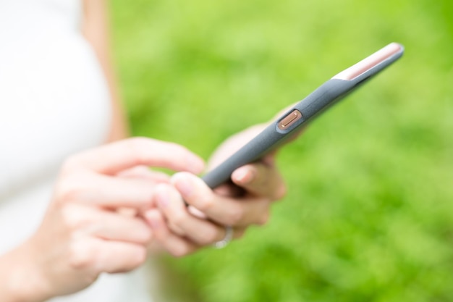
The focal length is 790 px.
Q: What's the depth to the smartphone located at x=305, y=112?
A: 424 mm
